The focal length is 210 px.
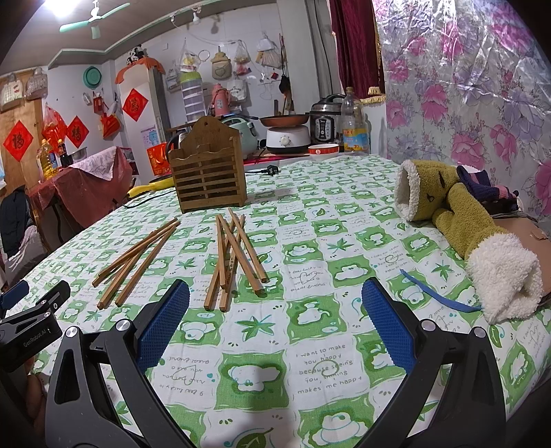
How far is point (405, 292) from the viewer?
6.06 inches

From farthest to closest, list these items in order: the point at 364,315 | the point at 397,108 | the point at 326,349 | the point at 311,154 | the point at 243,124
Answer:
the point at 243,124
the point at 311,154
the point at 397,108
the point at 364,315
the point at 326,349

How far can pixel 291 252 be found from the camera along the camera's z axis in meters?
0.242

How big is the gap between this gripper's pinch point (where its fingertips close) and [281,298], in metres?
0.056

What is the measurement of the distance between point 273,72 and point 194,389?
2.703 metres

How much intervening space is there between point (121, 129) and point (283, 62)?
239.9 cm

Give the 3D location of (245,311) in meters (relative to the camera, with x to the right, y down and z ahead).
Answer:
(-0.025, 0.077, 0.166)

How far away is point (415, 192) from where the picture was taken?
0.219 metres

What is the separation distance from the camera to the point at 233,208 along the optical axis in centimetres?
41.4

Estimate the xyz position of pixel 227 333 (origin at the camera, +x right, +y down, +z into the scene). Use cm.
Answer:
(-3.8, 8.7, 14.4)

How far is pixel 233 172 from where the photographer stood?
0.393 meters

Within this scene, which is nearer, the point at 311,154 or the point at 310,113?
the point at 311,154

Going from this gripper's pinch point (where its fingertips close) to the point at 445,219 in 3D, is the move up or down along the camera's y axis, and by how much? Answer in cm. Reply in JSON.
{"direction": "up", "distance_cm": 3.8}

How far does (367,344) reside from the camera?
0.389 feet

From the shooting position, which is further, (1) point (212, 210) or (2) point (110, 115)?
(2) point (110, 115)

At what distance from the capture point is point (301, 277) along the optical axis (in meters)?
0.199

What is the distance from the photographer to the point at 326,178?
501mm

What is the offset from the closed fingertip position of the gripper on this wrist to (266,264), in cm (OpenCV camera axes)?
(-1.2, 1.1, 9.9)

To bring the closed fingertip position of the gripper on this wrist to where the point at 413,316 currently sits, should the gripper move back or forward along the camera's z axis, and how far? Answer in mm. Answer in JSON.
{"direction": "back", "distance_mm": 61}

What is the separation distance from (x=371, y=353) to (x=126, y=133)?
11.051 feet

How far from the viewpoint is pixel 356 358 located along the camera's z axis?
110 mm

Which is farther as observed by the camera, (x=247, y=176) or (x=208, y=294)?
(x=247, y=176)

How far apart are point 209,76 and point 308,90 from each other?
120.7 cm

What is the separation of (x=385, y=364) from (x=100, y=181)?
203.9 centimetres

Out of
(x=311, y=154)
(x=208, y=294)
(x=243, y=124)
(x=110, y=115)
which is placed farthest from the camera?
(x=110, y=115)

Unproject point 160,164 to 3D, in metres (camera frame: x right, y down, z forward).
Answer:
(-1.216, -0.590, 1.950)

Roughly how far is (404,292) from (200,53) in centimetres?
296.5
